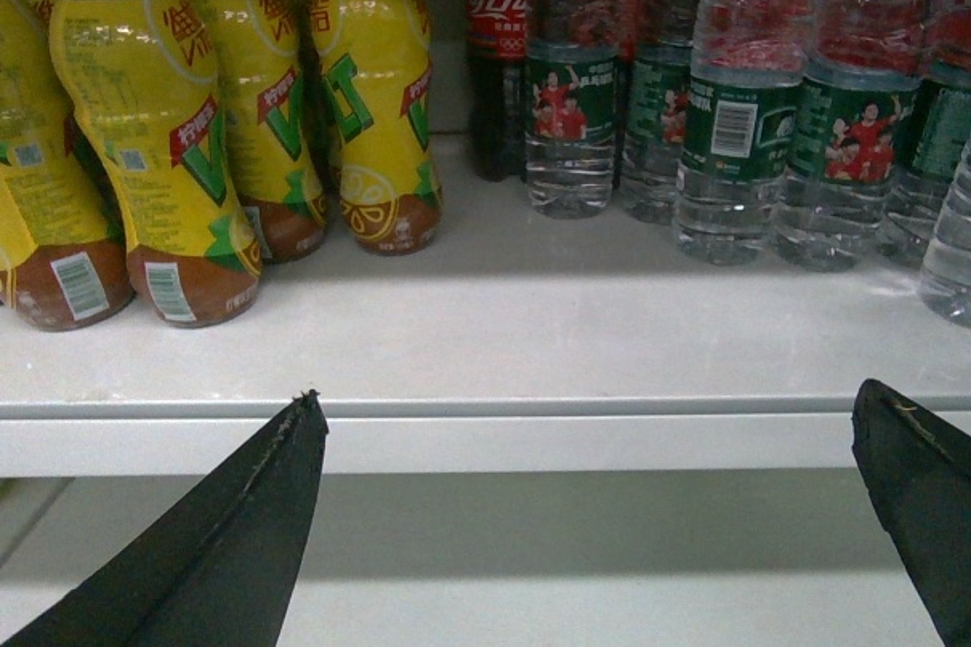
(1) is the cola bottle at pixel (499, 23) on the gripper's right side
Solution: No.
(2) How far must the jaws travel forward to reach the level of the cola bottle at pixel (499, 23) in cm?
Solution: 41.0 centimeters.
